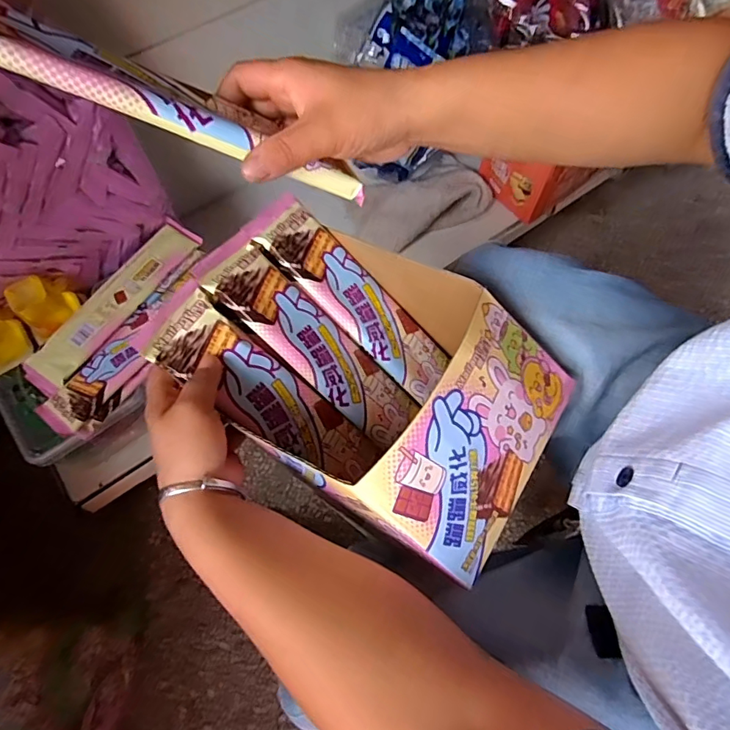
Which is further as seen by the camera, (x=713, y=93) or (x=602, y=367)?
(x=602, y=367)

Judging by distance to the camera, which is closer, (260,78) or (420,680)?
(420,680)

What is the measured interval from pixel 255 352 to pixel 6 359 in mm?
452

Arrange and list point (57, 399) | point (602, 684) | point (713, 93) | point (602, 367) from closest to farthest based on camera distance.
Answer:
point (713, 93) < point (602, 684) < point (602, 367) < point (57, 399)

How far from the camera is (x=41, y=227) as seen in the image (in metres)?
0.556

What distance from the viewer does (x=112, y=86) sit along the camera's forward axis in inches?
9.58

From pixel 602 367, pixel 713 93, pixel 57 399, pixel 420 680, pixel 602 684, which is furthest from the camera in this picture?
pixel 57 399

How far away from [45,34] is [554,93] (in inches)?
11.09

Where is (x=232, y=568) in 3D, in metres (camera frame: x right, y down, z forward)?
(-0.077, 0.118, 0.281)

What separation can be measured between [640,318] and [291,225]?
30.0cm

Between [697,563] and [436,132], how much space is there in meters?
0.265

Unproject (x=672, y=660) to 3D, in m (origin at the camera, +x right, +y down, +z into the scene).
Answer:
(0.135, 0.129, 0.212)

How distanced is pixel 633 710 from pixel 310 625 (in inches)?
8.38

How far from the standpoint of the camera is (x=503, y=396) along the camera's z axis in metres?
0.334

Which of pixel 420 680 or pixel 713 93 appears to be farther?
pixel 713 93

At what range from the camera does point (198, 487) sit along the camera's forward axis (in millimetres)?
297

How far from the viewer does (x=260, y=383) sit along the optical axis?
0.371 metres

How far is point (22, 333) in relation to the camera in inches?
24.70

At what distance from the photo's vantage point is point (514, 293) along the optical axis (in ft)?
1.313

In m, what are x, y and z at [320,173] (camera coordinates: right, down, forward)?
(-0.028, -0.122, 0.308)

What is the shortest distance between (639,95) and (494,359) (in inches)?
7.03

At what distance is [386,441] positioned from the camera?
0.406m

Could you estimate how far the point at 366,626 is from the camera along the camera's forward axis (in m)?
0.259
